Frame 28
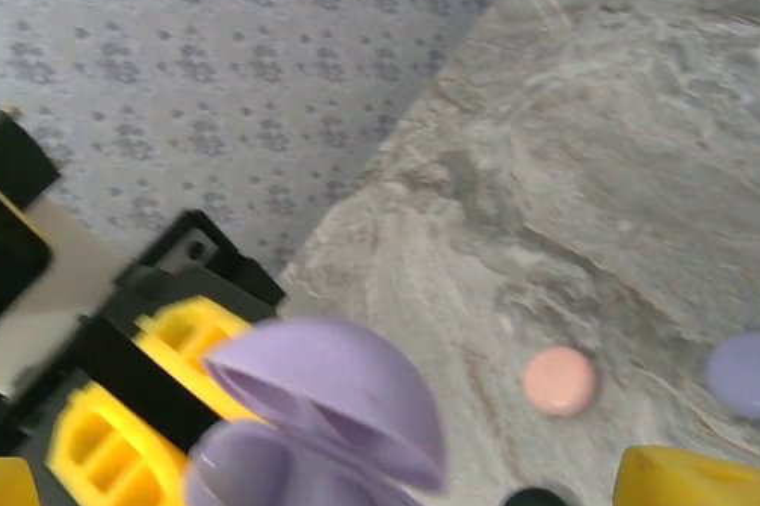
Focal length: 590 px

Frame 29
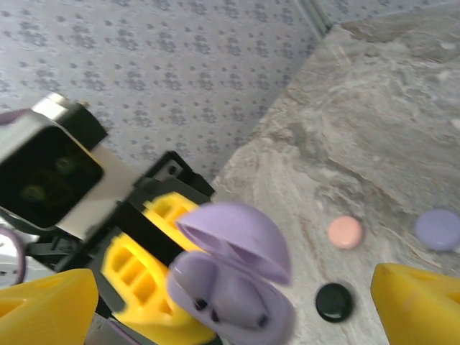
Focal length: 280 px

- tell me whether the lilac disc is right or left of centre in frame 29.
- right
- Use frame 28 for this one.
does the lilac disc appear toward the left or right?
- right
